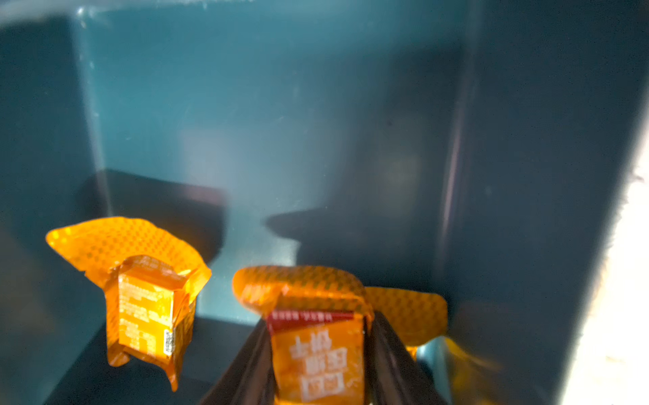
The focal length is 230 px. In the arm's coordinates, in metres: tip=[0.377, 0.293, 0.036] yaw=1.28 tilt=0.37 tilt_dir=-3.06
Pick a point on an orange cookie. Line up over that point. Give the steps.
Orange cookie: pixel (315, 358)
Going straight down, the gripper lands at: (321, 328)
Error right in the picture ≈ 0.001 m
Error up in the picture ≈ 0.004 m
Picture right, in the arm's axes = (cos(yaw), sin(yaw)) = (cos(1.28), sin(1.28)) = (0.287, 0.958)
Picture up, in the arm's axes = (-sin(yaw), cos(yaw)) = (-0.958, 0.287)
Move = error right · picture right + error up · picture up = 0.001 · (0.287, 0.958) + 0.004 · (-0.958, 0.287) = (-0.004, 0.002) m
Target = tip + move = (0.377, 0.293) + (-0.004, 0.002) = (0.373, 0.295) m
Length of the move = √((-0.004)² + 0.002²) = 0.004 m
Lined up already (within 0.02 m)? 0.004 < 0.02, so yes
